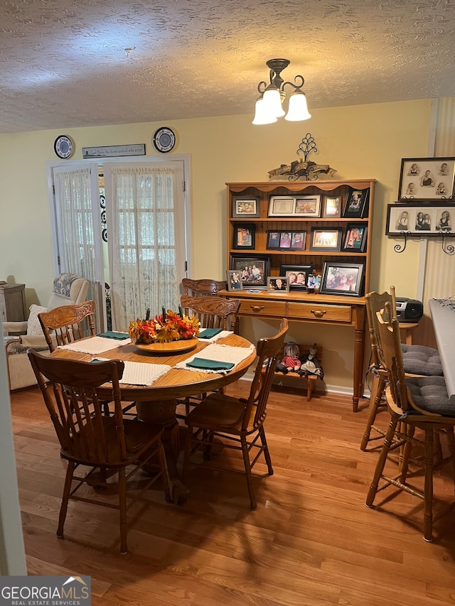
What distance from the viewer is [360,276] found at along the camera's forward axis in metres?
3.61

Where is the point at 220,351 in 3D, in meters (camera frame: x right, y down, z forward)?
(-0.04, 0.28, 2.57)

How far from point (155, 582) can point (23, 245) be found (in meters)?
4.31

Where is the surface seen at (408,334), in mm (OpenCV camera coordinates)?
(1390, 246, 3375)

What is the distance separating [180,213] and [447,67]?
2495 mm

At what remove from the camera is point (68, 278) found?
4.45m

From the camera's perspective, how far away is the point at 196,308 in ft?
11.1

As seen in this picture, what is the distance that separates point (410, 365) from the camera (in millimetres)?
2643

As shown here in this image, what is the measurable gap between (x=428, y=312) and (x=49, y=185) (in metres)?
4.08

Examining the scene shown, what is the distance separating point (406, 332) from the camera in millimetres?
3404

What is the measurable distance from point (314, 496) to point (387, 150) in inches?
105

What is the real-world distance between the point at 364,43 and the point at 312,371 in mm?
2422

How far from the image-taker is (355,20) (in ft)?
6.70

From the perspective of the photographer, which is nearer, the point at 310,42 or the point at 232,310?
the point at 310,42

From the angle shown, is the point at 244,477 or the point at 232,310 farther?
the point at 232,310

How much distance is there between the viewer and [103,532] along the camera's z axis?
2.19 metres

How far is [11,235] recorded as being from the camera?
5180mm

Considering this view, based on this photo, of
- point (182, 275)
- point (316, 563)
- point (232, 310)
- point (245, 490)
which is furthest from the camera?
point (182, 275)

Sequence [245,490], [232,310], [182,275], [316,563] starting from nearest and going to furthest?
[316,563] < [245,490] < [232,310] < [182,275]

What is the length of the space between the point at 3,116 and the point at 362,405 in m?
4.17

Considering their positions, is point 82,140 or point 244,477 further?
point 82,140

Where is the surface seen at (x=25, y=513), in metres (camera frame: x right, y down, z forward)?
(-1.07, 1.12, 2.34)

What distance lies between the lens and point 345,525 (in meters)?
2.23
